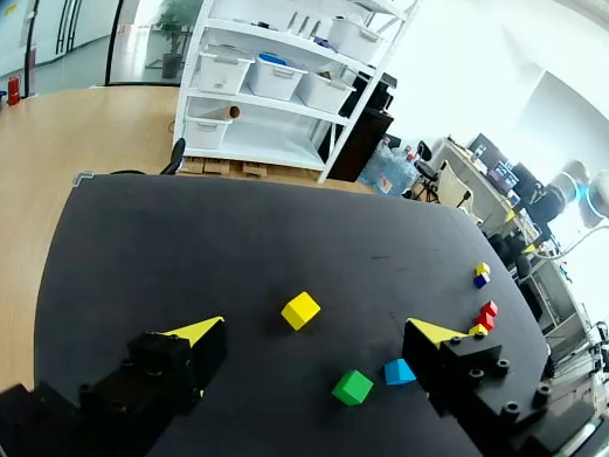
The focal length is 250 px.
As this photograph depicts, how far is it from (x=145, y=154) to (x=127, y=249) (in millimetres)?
1678

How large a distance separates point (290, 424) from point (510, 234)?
9.077ft

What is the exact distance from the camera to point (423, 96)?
2.11 m

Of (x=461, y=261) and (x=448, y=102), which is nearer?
(x=461, y=261)

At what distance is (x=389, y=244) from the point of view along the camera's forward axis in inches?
18.85

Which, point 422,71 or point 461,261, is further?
point 422,71

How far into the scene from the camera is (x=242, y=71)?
1.08 m

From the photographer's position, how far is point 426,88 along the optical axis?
2.03 m

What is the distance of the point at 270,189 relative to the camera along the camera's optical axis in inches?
17.92

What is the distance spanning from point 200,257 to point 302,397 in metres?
0.21

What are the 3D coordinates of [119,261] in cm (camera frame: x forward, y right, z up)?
(24.7, -23.6, -4.0)

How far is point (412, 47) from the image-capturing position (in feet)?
5.49

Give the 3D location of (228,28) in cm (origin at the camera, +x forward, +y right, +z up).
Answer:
(94.9, -41.9, 107.1)

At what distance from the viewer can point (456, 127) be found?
2.48m

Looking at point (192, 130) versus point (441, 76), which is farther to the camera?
point (441, 76)

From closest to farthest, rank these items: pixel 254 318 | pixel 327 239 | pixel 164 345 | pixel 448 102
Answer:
pixel 164 345 < pixel 254 318 < pixel 327 239 < pixel 448 102

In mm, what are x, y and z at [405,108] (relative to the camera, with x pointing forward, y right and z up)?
(2190, 1032, 1259)

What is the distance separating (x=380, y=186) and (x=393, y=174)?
183 mm

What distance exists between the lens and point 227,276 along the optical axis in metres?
0.30

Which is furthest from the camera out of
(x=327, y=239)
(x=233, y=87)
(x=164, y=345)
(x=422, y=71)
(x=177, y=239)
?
(x=422, y=71)

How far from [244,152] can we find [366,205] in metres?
1.25

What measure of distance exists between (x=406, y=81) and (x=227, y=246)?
244.0cm

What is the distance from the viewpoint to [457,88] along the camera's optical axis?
6.734 feet
